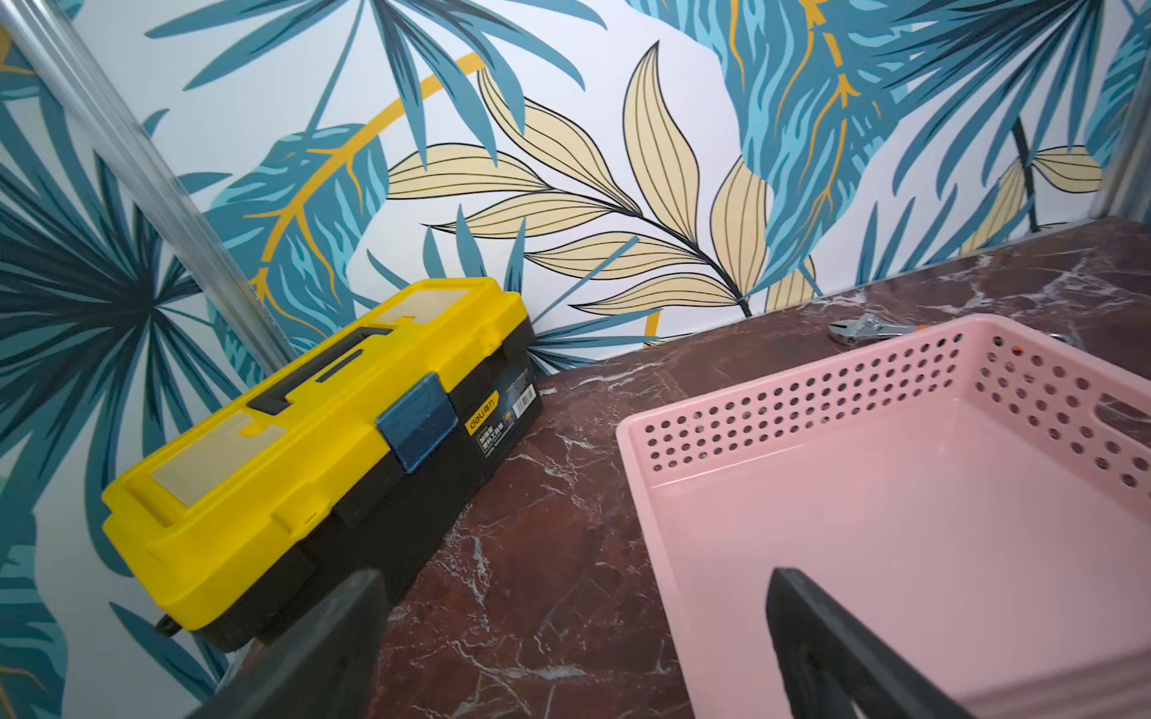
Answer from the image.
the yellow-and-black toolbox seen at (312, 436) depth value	29.2 cm.
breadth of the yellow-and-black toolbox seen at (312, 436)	22.5 cm.
